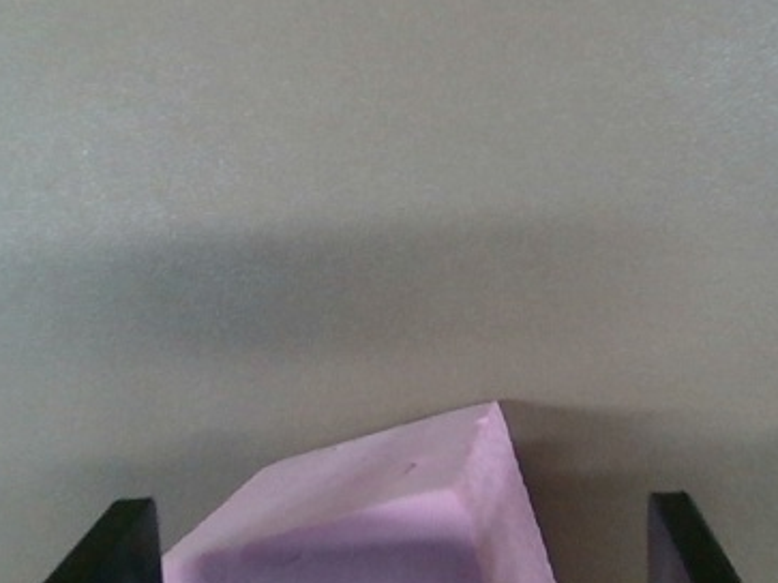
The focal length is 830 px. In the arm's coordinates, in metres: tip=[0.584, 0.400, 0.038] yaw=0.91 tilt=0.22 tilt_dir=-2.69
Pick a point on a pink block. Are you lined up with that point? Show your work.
Pink block: at (373, 577)
Where the gripper would land: (407, 506)
Error right in the picture ≈ 0.000 m
Error up in the picture ≈ -0.002 m
Picture right, in the arm's axes = (cos(yaw), sin(yaw)) = (cos(0.91), sin(0.91)) = (0.614, 0.790)
Picture up, in the arm's axes = (-sin(yaw), cos(yaw)) = (-0.790, 0.614)
Move = error right × picture right + error up × picture up = 0.000 × (0.614, 0.790) + (-0.002) × (-0.790, 0.614) = (0.002, -0.001) m
Target = tip + move = (0.584, 0.400) + (0.002, -0.001) = (0.586, 0.399) m
Length of the move = √(0.002² + (-0.001)²) = 0.002 m
Lined up (within 0.02 m)? 0.002 < 0.02, so yes
